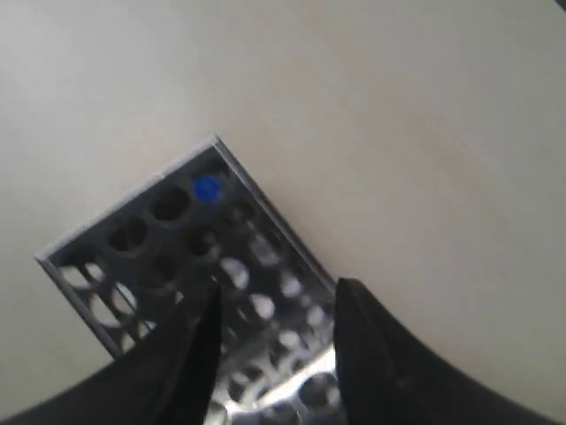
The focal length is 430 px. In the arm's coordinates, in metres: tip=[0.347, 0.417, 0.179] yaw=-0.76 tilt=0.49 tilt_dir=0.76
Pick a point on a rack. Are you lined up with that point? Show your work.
Rack: pixel (270, 212)
Spot straight below the gripper: (271, 281)
Error right in the picture ~ 0.000 m
Error up in the picture ~ 0.037 m
Picture right, in the arm's axes = (cos(yaw), sin(yaw)) = (cos(-0.76), sin(-0.76)) = (0.725, -0.689)
Picture up, in the arm's axes = (-sin(yaw), cos(yaw)) = (0.689, 0.725)
Move = error right * picture right + error up * picture up = 0.000 * (0.725, -0.689) + 0.037 * (0.689, 0.725) = (0.025, 0.027) m
Goal = tip + move = (0.347, 0.417) + (0.025, 0.027) = (0.372, 0.444) m
Distance to move = sqrt(0.025**2 + 0.027**2) = 0.037 m
Lined up (within 0.02 m)? 0.037 >= 0.02, so no
